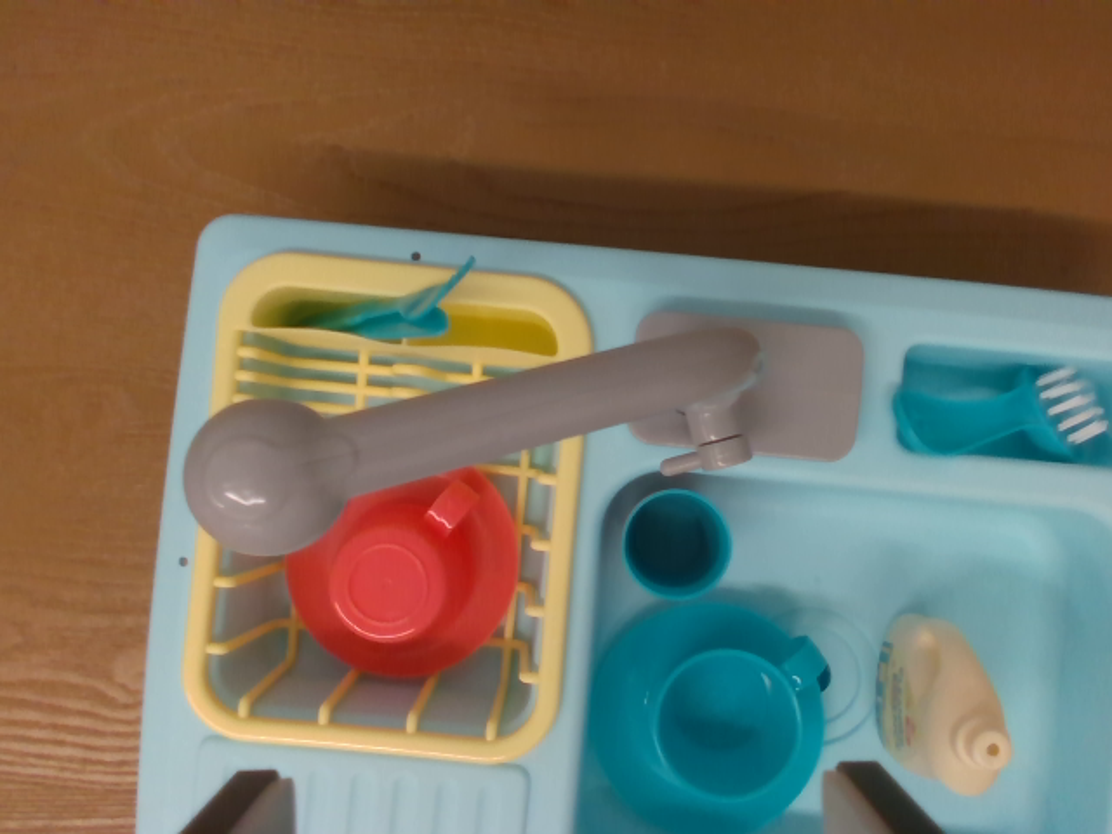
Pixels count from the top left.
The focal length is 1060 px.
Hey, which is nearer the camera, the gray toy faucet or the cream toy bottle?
gray toy faucet

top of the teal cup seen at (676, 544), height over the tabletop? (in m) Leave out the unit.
0.090

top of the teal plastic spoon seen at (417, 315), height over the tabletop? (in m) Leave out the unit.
0.133

